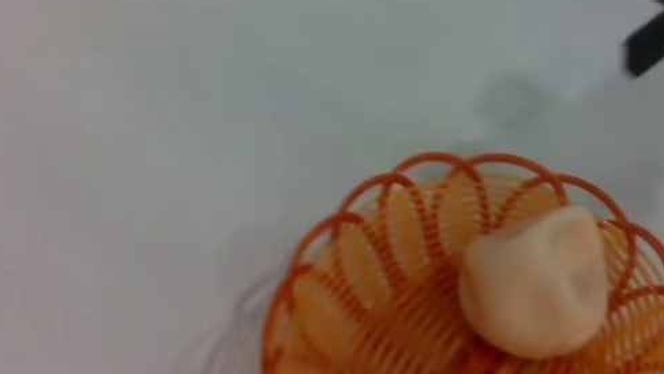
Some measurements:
### Would the left arm have the shorter reach to the pastry, if arms stood at the photo's left and right edges?
no

### With x growing to the right, is centre_x minus the pastry's x less than zero?
yes

